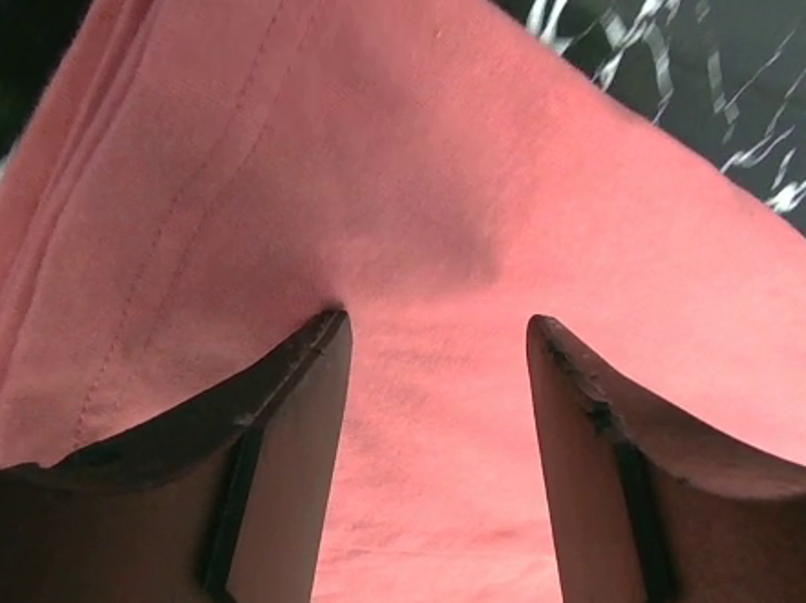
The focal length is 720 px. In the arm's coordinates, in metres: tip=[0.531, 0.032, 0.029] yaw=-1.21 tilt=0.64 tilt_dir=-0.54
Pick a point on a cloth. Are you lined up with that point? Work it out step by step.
Cloth: at (289, 125)
Spot straight below the gripper: (418, 311)
Offset right in the image ~ -0.025 m
Offset up in the image ~ 0.046 m
Image right, in the arm's axes = (cos(yaw), sin(yaw)) = (cos(-1.21), sin(-1.21)) = (0.353, -0.936)
Image up, in the arm's axes = (-sin(yaw), cos(yaw)) = (0.936, 0.353)
Move = offset right * image right + offset up * image up = -0.025 * (0.353, -0.936) + 0.046 * (0.936, 0.353) = (0.034, 0.040) m
New position = tip + move = (0.531, 0.032) + (0.034, 0.040) = (0.565, 0.072) m
Length of the move = sqrt(0.034**2 + 0.040**2) = 0.052 m
Lined up (within 0.02 m)? 0.052 >= 0.02, so no
